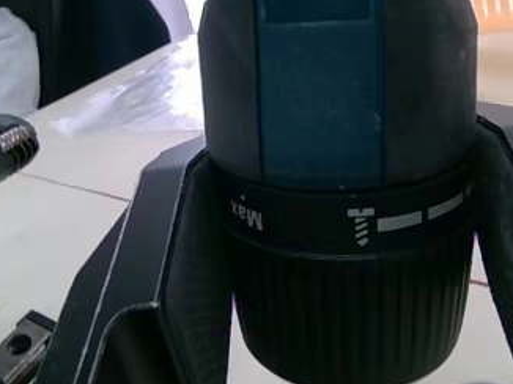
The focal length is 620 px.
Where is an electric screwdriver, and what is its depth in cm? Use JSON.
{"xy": [337, 30], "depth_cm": 7.0}
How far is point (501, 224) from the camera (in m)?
0.076
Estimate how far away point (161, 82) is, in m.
0.686
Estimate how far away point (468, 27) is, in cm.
7.5
